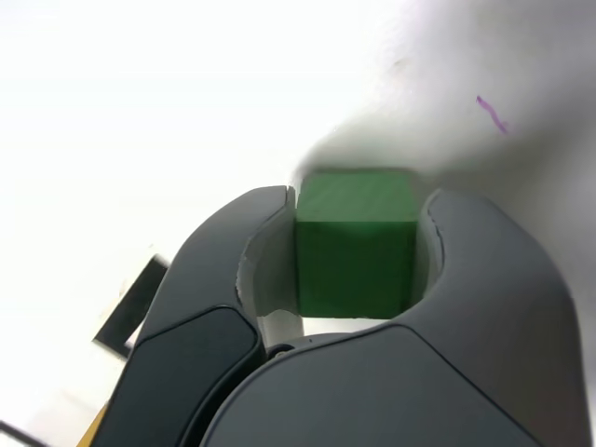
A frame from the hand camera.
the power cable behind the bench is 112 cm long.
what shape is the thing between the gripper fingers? it's shaped like a cube, with flat square-looking faces.
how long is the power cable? 112 cm
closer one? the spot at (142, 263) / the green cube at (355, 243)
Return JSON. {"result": "green cube at (355, 243)"}
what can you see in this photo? a block held between two dark grey gripper fingers, a white surface with a small purple mark, and a black object off to the left.
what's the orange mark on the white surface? the mark is purple, not orange
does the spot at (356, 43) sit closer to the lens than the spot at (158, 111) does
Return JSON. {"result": true}
